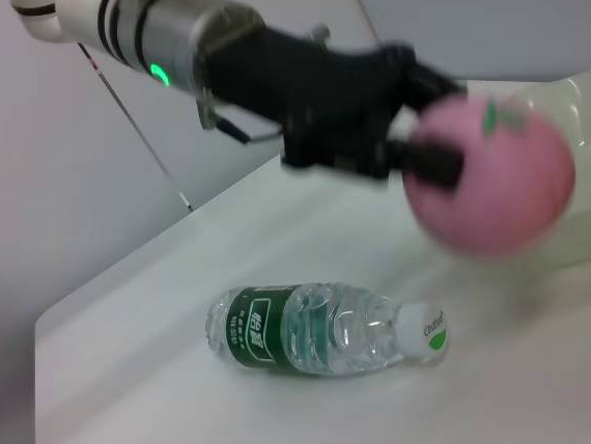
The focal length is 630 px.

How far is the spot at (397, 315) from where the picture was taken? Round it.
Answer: Approximately 37 cm.
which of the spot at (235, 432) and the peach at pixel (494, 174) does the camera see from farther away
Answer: The spot at (235, 432).
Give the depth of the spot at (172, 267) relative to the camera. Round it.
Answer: Approximately 72 cm.
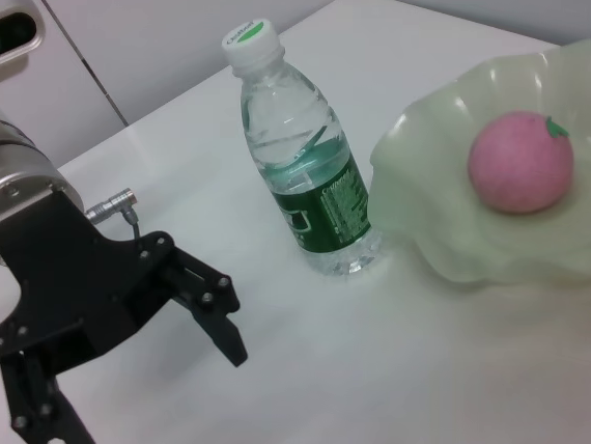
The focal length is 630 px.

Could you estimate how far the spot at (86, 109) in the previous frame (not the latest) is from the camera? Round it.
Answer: Approximately 79 cm.
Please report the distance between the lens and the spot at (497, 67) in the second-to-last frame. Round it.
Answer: Approximately 71 cm.
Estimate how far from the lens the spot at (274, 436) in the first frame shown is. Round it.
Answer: Approximately 40 cm.
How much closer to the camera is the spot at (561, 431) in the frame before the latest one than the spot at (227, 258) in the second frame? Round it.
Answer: 20 cm.
